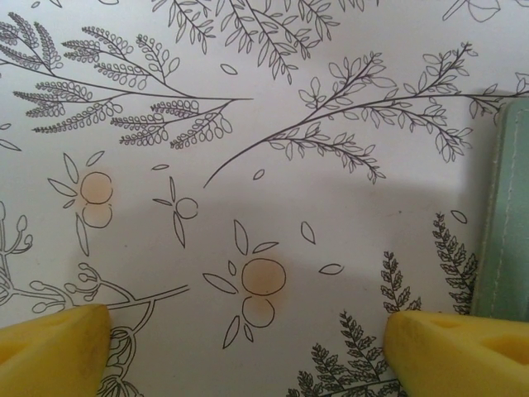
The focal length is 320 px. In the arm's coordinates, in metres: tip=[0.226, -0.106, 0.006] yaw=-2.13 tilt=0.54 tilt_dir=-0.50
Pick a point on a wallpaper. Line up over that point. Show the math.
Wallpaper: at (252, 175)
Going straight down, the gripper lands at: (273, 316)
Gap right in the image ≈ -0.005 m
Gap up in the image ≈ 0.042 m
Image right, in the arm's axes = (cos(yaw), sin(yaw)) = (cos(-2.13), sin(-2.13)) = (-0.531, -0.848)
Image up, in the arm's axes = (-sin(yaw), cos(yaw)) = (0.848, -0.531)
Move = gap right × image right + gap up × image up = -0.005 × (-0.531, -0.848) + 0.042 × (0.848, -0.531) = (0.038, -0.018) m
New position = tip + move = (0.226, -0.106) + (0.038, -0.018) = (0.264, -0.124) m
Length of the move = √(0.038² + (-0.018)²) = 0.042 m
Lined up before moving (within 0.02 m)? 0.042 ≥ 0.02, so no
